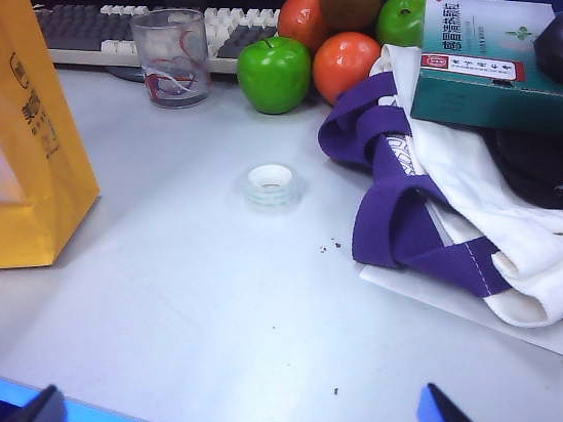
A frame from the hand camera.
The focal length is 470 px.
In this photo, of the purple-and-white cloth bag at (445, 213) and the green apple at (275, 73), the one closer to the camera is the purple-and-white cloth bag.
From the viewpoint of this photo, the orange-red fruit at (348, 67) is 46.5 cm away.
The orange-red fruit at (348, 67) lies at a distance from the green medicine box at (492, 65) of about 16.4 cm.
Side to side, the width of the green apple at (275, 73) is about 7.8 cm.
